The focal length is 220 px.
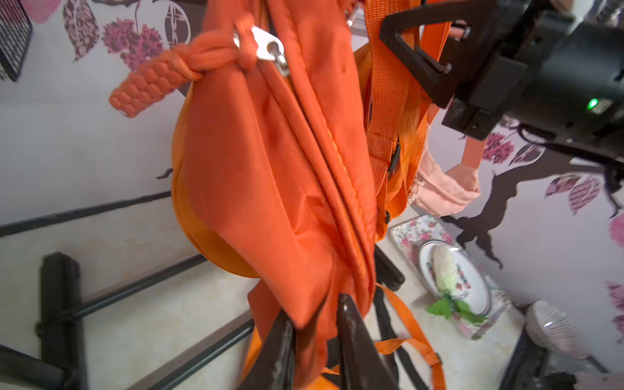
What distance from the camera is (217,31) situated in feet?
0.27

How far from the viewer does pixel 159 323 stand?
366mm

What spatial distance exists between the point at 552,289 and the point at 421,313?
42.8 cm

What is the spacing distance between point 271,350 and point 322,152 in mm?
67

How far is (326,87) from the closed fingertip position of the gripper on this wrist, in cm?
9.0

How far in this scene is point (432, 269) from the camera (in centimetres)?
58.6

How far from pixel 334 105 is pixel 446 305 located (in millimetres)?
586

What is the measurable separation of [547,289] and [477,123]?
2.577 ft

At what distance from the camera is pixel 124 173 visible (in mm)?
502

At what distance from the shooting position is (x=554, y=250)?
22.79 inches

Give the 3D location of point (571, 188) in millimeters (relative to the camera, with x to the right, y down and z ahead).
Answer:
(627, 5, 531)

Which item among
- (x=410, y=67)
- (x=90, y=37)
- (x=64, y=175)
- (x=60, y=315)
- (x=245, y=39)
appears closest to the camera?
(x=245, y=39)

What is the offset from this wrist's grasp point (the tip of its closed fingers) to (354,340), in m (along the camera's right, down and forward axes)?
(0.012, -0.006, -0.027)

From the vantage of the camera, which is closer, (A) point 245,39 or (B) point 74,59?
(A) point 245,39

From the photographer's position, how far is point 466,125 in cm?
14.3

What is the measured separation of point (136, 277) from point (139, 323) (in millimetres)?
82

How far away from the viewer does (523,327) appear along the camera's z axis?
539 mm

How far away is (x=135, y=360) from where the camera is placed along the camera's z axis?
1.080 feet

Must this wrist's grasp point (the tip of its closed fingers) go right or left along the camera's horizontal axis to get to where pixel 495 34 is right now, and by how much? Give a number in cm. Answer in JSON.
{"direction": "right", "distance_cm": 10.4}

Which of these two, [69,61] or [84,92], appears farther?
[84,92]

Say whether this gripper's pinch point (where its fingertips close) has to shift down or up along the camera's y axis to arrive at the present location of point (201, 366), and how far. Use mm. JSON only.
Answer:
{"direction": "down", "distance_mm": 210}

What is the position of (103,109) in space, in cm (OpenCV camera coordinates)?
(-40.1, -13.8, 41.2)

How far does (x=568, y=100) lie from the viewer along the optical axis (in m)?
0.12

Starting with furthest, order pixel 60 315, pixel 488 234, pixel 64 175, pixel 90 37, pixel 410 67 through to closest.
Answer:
1. pixel 488 234
2. pixel 64 175
3. pixel 90 37
4. pixel 60 315
5. pixel 410 67

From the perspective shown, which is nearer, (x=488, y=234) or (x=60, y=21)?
(x=60, y=21)

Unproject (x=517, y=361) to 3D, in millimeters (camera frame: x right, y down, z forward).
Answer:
(444, 357, 476)

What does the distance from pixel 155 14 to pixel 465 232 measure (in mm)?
962
